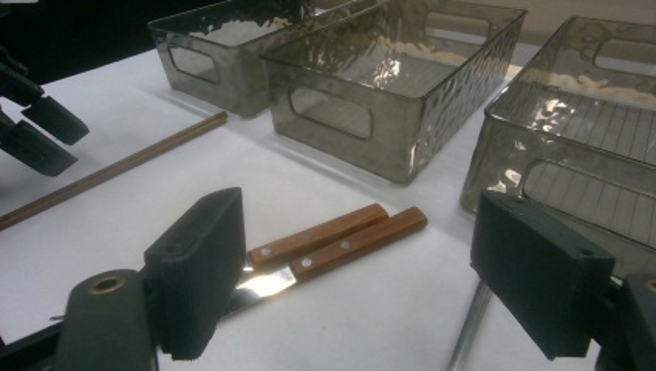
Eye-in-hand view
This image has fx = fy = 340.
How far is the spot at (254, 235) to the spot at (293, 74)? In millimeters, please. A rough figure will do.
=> Approximately 131 millimeters.
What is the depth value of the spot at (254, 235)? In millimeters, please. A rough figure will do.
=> Approximately 237 millimeters.
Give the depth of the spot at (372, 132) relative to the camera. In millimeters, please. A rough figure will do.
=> I'd estimate 252 millimeters.
